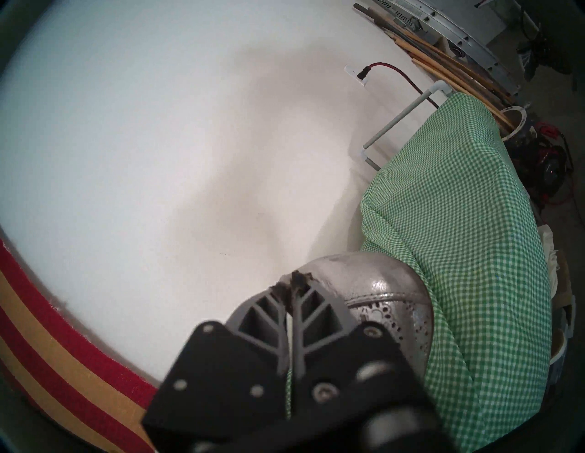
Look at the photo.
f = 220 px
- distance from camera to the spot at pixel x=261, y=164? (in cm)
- Around 52.0 cm.
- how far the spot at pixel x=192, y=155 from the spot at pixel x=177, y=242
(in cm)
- Just about 19.2 cm.
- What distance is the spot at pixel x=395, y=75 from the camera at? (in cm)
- Around 103.6 cm.
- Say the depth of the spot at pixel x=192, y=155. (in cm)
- I'd estimate 45.7 cm.
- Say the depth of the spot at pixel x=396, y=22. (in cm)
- The depth is 150.8 cm.
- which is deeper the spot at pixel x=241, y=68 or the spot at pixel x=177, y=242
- Probably the spot at pixel x=241, y=68.
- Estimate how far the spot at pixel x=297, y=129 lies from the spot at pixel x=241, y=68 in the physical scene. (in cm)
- Roughly 25.4 cm.
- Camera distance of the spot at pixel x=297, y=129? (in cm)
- It's roughly 60.6 cm from the lens.
